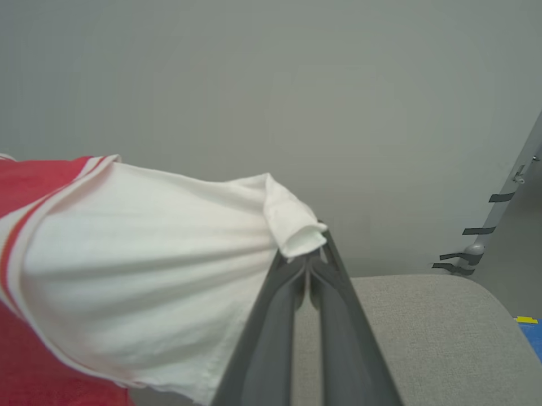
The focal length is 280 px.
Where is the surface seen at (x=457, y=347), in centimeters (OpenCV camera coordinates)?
(24.0, 18.8, 33.2)

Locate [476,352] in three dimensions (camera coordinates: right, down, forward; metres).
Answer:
(0.263, 0.193, 0.327)

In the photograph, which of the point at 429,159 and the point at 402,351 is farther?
the point at 429,159

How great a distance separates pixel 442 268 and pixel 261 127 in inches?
22.40

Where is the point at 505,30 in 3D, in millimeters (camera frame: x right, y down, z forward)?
(321, -238, 338)

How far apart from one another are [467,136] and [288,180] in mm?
311

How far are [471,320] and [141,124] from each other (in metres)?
0.57

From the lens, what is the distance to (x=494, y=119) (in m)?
0.41

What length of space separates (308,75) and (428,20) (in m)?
0.17

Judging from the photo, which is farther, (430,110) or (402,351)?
(430,110)

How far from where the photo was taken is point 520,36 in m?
0.34

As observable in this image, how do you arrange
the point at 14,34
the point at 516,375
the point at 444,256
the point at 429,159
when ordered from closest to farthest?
the point at 516,375 < the point at 14,34 < the point at 429,159 < the point at 444,256

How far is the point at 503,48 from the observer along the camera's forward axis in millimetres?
350

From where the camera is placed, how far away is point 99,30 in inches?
14.33

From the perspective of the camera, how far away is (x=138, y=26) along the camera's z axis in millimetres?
359

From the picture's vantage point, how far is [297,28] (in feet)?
1.16

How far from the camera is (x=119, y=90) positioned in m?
0.41

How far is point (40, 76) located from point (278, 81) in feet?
1.10

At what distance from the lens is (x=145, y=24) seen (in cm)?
35.7

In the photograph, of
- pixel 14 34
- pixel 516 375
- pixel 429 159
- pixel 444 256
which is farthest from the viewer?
pixel 444 256

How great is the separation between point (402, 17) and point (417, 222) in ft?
1.27

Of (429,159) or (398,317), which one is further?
(429,159)

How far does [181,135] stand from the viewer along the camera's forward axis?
1.490 ft
